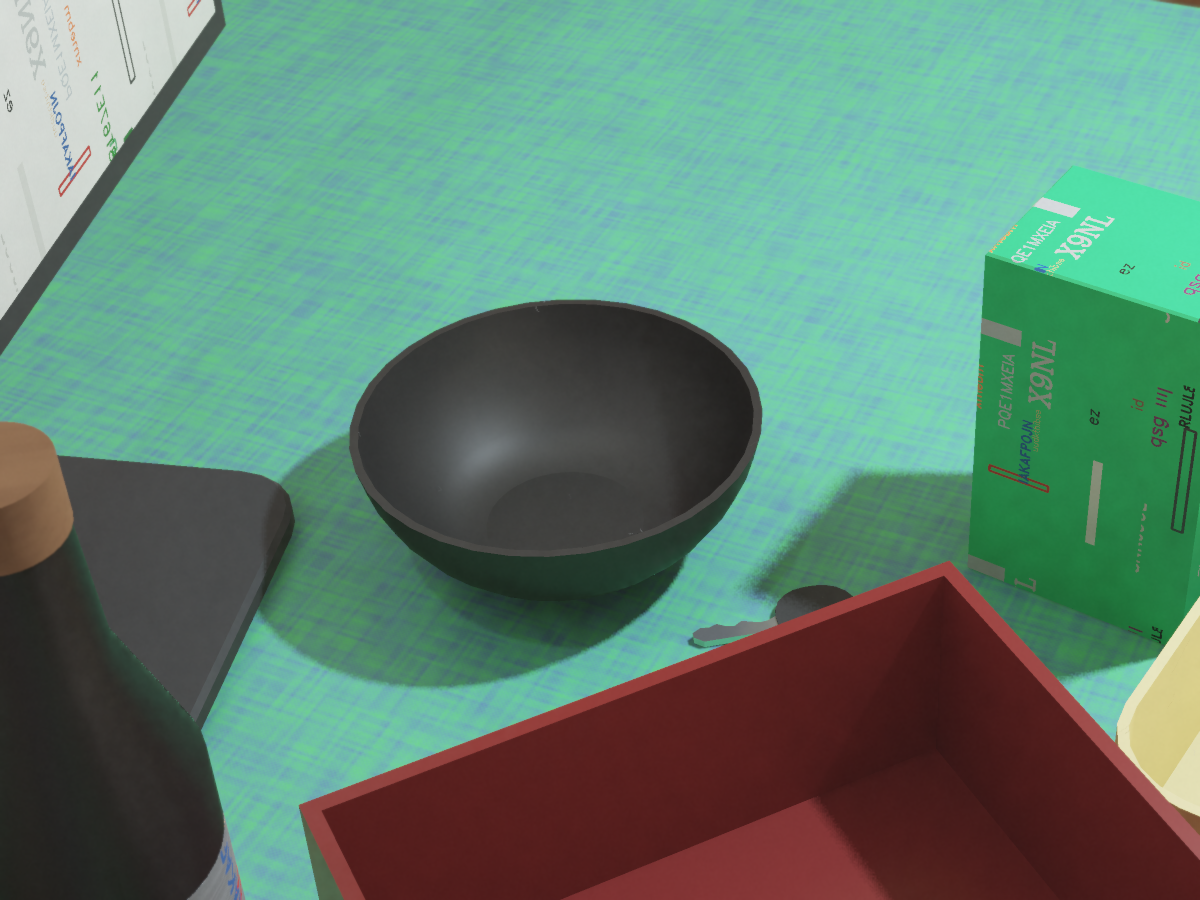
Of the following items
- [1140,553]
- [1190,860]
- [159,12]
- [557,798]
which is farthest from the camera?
[159,12]

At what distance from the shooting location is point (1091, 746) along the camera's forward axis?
1.925 feet

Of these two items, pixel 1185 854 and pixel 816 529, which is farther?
pixel 816 529

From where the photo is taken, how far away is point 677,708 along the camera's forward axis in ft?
2.04

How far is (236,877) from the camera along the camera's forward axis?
53.7 centimetres

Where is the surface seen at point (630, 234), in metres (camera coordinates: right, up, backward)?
(0.013, 0.090, -0.922)

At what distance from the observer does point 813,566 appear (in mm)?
756

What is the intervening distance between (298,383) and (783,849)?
30.0cm

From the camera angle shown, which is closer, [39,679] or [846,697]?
[39,679]

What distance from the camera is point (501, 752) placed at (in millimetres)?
600

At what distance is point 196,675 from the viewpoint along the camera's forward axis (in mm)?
719

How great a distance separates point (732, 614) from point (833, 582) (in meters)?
0.04

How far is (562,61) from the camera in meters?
1.04

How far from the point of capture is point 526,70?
1035 mm

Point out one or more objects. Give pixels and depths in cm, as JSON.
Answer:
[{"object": "bowl", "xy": [557, 445], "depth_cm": 80.5}]

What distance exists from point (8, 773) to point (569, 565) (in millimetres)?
250

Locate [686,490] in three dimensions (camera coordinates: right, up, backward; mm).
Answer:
(30, -14, -776)

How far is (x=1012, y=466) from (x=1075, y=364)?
0.05m
